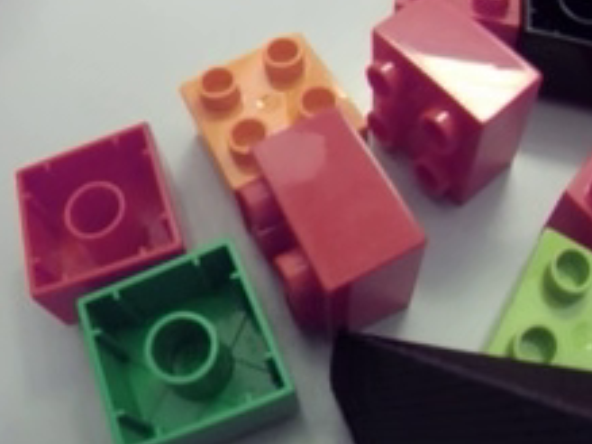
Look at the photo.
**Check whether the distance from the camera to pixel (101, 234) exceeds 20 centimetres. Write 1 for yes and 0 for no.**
0

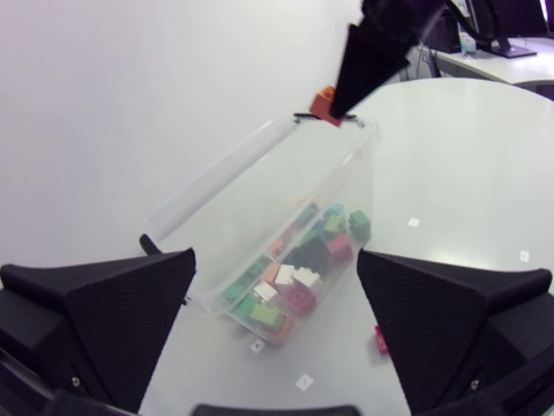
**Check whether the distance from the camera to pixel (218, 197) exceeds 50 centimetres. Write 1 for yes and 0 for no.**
0

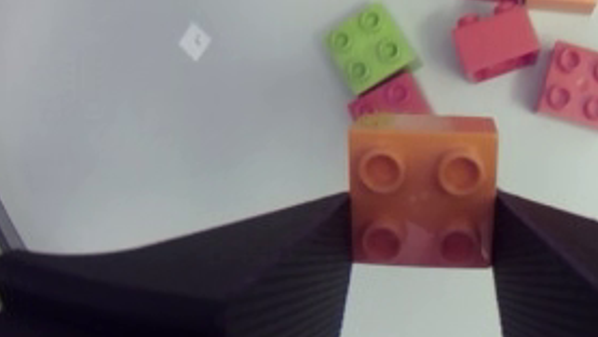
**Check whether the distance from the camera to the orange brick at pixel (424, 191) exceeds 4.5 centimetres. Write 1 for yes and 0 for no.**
1

